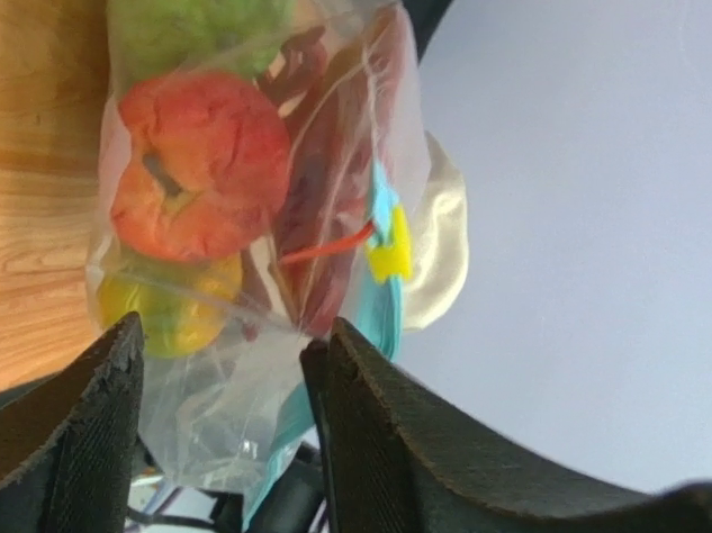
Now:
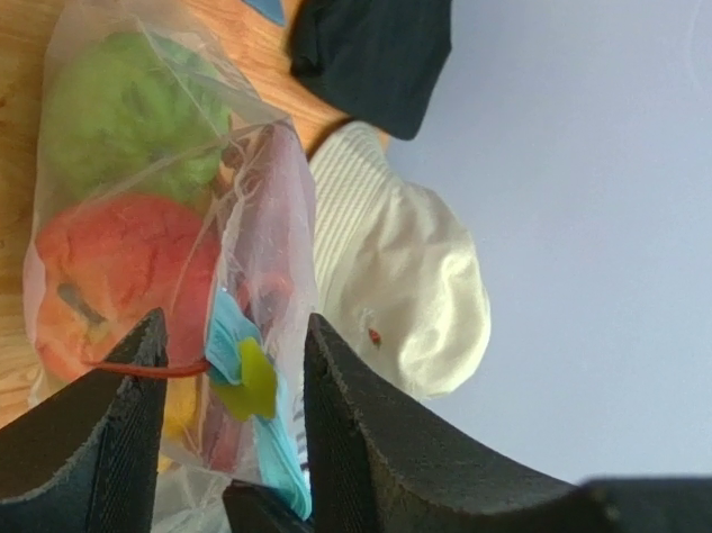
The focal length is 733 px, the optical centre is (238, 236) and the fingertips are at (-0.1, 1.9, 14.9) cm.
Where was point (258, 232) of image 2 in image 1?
[394, 107]
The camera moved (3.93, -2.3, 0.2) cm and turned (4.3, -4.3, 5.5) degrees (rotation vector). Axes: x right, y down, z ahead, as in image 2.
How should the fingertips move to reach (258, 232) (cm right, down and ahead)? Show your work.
Match in image 1: (394, 107)
Lens distortion: small
Without the rotation = (394, 107) rotated by (-4.3, 4.3, -5.5) degrees = (440, 144)
Disparity in x = 440 − 258 = 182 px
Pixels from centre = 440 − 238 = 202 px
Depth = (focal length × move right − pixels from centre × move ahead) / disparity = (733 × 3.93 − 202 × 0.2) / 182 = (2880.69 − 40.4) / 182 = 2840.29 / 182 = 15.6 cm
Right of the camera = (x − centre x) × depth / focal length = (258 − 238) × 15.6 / 733 = 0.4 cm
Down from the camera = (y − centre y) × depth / focal length = (232 − 236) × 15.6 / 733 = -0.1 cm
Offset = (right, down, depth) − fingertips = (0.4, -0.1, 15.6) − (-0.1, 1.9, 14.9) = (0.5, -2.0, 0.7) cm
If I closed now, would that point be between the fingertips? no
